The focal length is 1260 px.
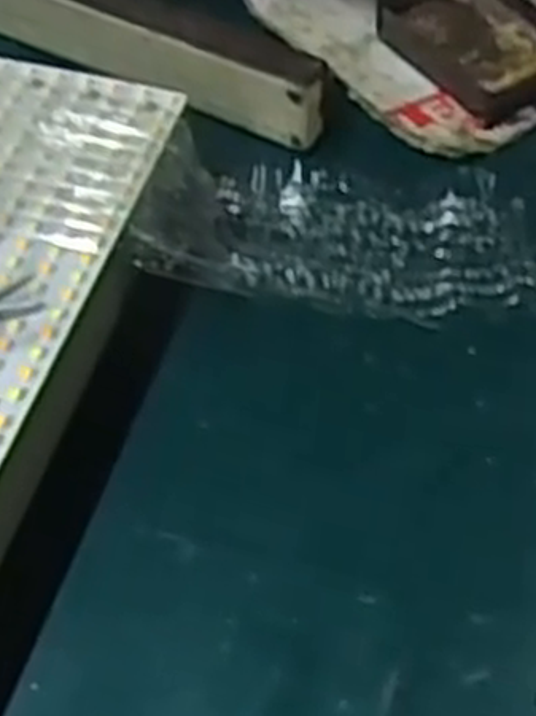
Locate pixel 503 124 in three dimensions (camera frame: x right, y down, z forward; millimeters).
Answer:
(80, -79, 424)

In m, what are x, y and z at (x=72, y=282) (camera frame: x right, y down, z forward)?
(-0.051, -0.020, 0.332)

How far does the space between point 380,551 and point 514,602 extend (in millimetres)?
36

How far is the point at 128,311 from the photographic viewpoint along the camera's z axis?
0.338m

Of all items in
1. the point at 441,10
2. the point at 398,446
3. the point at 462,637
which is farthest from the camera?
the point at 441,10

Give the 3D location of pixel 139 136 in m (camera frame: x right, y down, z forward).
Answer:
(-0.037, -0.064, 0.367)

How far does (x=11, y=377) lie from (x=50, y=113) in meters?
0.099

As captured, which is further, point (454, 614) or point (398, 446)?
point (398, 446)

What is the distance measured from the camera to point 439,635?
0.306 m

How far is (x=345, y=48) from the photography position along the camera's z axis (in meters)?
0.453

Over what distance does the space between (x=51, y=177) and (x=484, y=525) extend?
0.503 feet

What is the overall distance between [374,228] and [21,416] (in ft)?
0.450

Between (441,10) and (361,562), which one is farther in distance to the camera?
(441,10)

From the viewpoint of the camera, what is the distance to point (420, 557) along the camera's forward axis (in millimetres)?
320

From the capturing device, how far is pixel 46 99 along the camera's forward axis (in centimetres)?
37.8

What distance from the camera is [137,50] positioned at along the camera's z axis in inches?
16.96

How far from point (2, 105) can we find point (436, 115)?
0.146m

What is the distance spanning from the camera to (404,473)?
1.109 ft

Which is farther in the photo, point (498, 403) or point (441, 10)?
point (441, 10)

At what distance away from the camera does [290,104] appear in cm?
40.7

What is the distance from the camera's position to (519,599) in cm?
31.1

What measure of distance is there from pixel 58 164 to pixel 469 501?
0.149 meters

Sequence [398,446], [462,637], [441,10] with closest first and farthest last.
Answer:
[462,637]
[398,446]
[441,10]
